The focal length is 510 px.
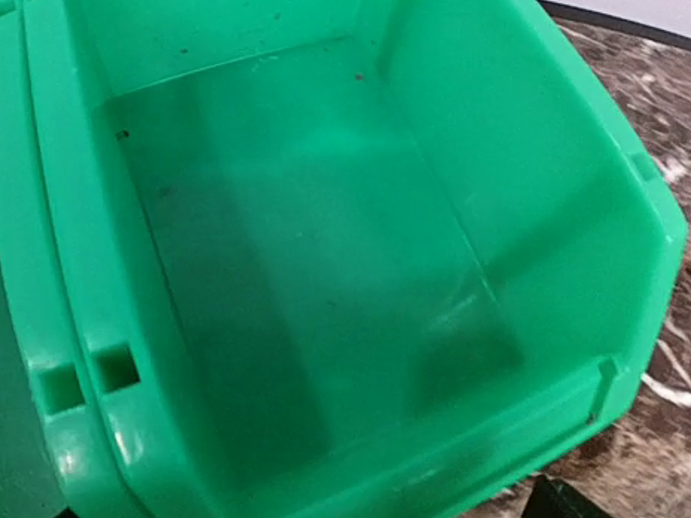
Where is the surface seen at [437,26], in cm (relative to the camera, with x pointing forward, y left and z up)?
(14.5, -2.9, 7.1)

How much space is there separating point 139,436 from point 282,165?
0.120m

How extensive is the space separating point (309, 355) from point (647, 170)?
106 millimetres

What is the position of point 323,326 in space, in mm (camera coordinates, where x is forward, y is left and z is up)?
(156, 7, -21)

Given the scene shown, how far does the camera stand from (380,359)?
0.507ft

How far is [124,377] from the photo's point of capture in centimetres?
7.4

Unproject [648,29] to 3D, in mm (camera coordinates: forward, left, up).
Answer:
(251, -185, 137)

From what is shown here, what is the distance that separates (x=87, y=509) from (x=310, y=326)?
97 millimetres

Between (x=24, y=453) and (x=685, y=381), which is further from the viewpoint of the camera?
(x=685, y=381)

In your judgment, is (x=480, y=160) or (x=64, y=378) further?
(x=480, y=160)

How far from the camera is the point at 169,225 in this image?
0.522 ft

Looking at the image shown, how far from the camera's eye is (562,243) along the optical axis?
129mm

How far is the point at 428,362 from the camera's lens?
15.6 centimetres

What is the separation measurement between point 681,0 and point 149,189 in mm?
324

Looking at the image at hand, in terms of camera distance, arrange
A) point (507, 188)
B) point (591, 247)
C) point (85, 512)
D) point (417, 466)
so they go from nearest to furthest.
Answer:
point (85, 512)
point (417, 466)
point (591, 247)
point (507, 188)

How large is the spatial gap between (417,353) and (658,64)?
0.214 meters

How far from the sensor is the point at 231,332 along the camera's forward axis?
0.151 metres

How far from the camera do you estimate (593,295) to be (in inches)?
4.83

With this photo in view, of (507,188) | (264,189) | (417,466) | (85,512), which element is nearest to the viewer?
(85,512)

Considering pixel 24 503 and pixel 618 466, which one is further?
pixel 618 466

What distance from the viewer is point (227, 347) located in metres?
0.149

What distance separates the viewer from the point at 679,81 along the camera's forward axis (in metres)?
0.230

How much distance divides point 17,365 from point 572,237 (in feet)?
0.550
